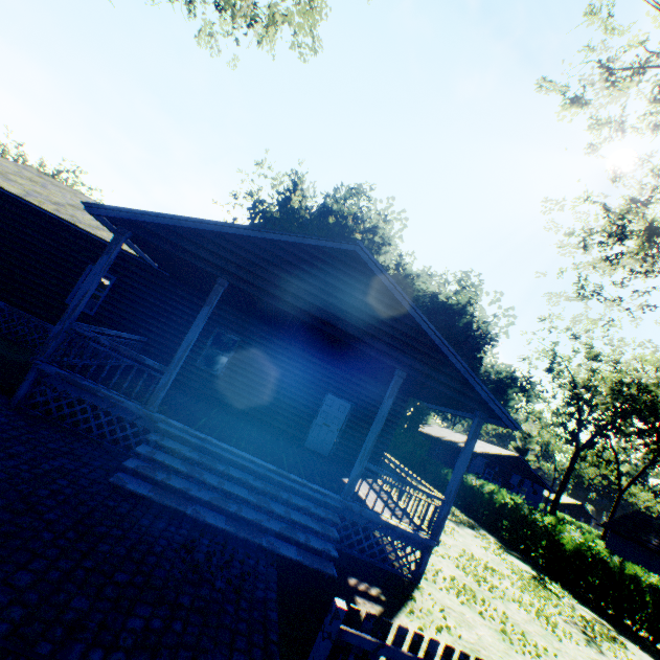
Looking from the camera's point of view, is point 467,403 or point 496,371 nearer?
point 467,403

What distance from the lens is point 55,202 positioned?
12.5 metres

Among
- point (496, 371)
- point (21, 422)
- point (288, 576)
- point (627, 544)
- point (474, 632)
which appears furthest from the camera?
point (496, 371)

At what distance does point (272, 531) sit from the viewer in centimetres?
659

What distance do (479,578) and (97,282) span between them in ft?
45.2

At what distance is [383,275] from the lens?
8207mm

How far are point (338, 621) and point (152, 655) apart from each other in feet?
6.34

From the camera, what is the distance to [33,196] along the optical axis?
11671mm

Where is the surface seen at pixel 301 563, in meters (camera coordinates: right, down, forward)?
(-0.52, 4.33, 6.21)

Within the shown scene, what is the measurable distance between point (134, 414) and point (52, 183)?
1481 cm

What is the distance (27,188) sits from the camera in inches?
481

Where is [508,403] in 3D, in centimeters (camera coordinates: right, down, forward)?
(2212, 905, 4135)

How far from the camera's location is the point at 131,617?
3684 mm

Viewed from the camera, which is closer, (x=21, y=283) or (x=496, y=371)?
(x=21, y=283)

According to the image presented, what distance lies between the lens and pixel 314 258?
334 inches

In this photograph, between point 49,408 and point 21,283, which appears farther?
point 21,283

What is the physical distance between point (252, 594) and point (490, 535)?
19560 mm

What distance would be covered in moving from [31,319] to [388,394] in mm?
12331

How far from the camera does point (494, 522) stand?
71.1ft

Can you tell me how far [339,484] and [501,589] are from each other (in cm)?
670

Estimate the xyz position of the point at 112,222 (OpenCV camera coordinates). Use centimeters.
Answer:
(-503, -249, 775)

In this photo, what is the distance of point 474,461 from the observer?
39800 mm

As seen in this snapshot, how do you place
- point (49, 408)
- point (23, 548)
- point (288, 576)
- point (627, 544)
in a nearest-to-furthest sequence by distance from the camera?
1. point (23, 548)
2. point (288, 576)
3. point (49, 408)
4. point (627, 544)
